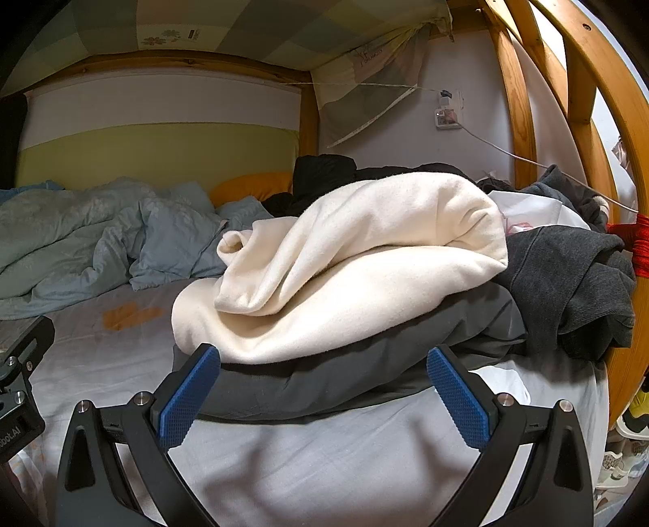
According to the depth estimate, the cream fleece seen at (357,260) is 19 centimetres from the camera.
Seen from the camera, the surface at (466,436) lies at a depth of 6 centimetres.
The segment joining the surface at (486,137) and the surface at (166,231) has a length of 104 centimetres.
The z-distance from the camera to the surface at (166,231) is 54 centimetres.
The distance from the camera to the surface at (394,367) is 19 centimetres.
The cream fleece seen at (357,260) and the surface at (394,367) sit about 9 centimetres from each other.
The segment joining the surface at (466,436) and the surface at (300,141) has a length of 138 centimetres.
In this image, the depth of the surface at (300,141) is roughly 120 centimetres.
